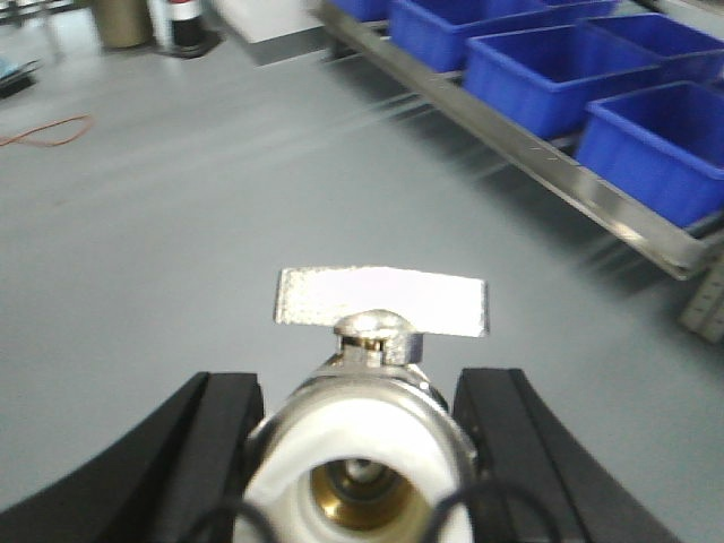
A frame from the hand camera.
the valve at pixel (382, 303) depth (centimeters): 29
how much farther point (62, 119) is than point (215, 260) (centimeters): 53
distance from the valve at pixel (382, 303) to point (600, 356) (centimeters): 133
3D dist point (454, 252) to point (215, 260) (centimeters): 72
